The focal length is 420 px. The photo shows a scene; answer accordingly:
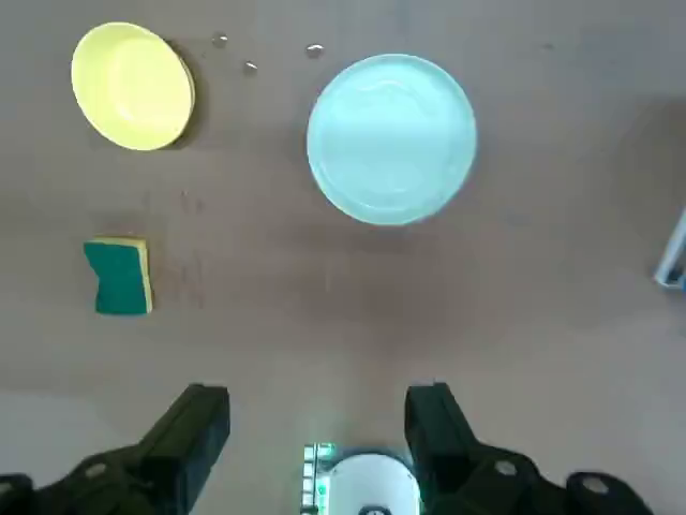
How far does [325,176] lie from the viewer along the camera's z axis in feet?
1.578

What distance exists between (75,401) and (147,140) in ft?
1.534

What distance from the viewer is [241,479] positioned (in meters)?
0.730

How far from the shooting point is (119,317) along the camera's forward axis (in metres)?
0.585

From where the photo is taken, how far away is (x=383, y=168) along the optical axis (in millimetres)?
482

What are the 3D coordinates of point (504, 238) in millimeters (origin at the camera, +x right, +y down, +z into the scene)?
(198, -29, 517)

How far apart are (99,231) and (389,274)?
0.378m

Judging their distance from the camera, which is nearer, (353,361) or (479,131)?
(479,131)

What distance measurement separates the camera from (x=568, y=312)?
561 millimetres

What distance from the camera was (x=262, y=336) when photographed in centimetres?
59.1

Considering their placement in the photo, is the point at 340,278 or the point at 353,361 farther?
the point at 353,361

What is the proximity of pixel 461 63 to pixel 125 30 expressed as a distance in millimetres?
337

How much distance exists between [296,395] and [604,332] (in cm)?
45.4

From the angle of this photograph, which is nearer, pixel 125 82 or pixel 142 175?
pixel 125 82

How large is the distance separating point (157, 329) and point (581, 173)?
59.2 cm

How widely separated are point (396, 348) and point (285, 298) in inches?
6.80

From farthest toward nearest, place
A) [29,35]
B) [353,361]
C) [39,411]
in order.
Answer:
[39,411] → [353,361] → [29,35]

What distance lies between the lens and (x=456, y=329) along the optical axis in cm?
57.7

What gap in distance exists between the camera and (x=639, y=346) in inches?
22.99

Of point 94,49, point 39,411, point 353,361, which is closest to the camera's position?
point 94,49

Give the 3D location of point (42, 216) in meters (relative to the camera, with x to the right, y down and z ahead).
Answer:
(-0.386, -0.058, 0.521)

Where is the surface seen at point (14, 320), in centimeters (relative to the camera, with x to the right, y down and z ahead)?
(-47.8, 8.4, 59.2)

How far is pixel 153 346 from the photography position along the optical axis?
60.5cm
